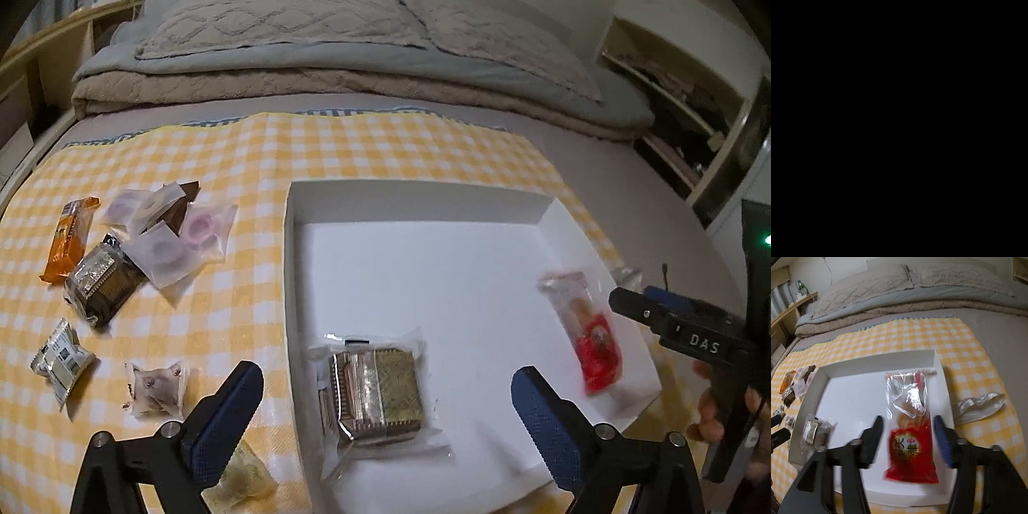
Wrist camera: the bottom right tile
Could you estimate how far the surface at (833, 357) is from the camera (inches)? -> 15.7 inches
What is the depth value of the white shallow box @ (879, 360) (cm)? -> 28.2 centimetres
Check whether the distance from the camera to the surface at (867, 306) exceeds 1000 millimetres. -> no
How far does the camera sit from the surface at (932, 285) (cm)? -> 49.6 centimetres
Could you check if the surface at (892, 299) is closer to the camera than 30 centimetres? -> no
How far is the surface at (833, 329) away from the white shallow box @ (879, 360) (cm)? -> 60.4 centimetres
